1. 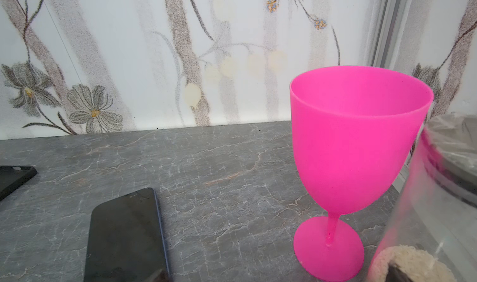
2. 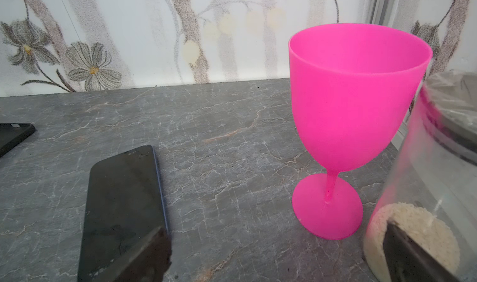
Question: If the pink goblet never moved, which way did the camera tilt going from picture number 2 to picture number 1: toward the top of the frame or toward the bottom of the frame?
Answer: Toward the top of the frame

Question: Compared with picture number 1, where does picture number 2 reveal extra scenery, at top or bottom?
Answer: Bottom

